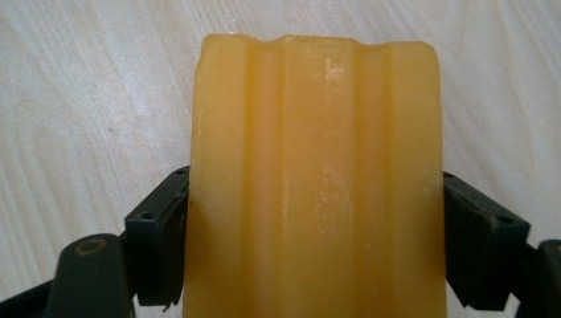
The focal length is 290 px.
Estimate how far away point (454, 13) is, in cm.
12.0
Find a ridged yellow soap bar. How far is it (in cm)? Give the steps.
Position in the image: (316, 172)
Endpoints: (189, 176), (442, 176)
Apparent size = 442 - 189 = 253 px
Actual size: about 6.6 cm
Distance from the camera = focal length * actual size / apparent size = 290 * 6.6 / 253 = 7.6 cm
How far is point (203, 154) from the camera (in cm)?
7.4
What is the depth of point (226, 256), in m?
0.072
